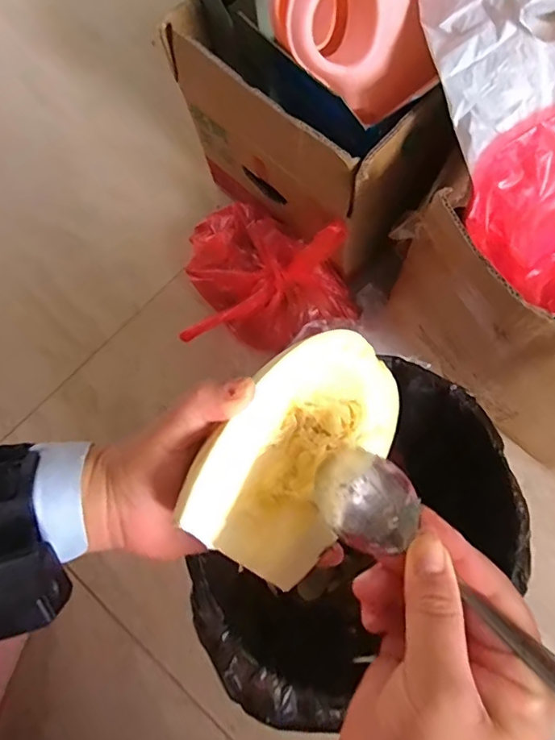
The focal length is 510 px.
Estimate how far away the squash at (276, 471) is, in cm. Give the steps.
Opposite edges: (363, 336), (226, 557)
Physical span ≈ 15.0 cm
Span in the image = √((363 − 226)² + (557 − 336)²) = 260 px
Depth = focal length × physical span ÷ span in the image = 510 × 15.0 ÷ 260 = 29.4 cm
